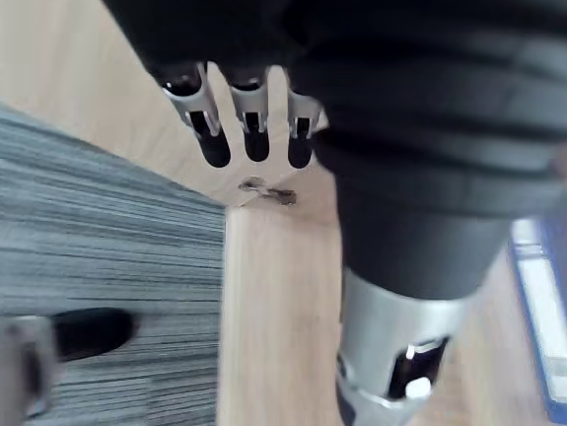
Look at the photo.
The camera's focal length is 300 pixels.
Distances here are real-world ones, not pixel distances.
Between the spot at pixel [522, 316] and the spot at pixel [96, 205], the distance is 60.4 cm.
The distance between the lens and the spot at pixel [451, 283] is 6.0 cm.
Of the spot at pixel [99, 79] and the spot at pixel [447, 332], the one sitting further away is the spot at pixel [99, 79].
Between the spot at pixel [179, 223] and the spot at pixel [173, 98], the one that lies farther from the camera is the spot at pixel [179, 223].
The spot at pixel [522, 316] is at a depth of 30.6 cm.
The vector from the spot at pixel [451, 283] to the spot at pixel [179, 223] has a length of 56.1 cm.
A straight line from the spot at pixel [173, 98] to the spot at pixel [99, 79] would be 28.0 cm long.
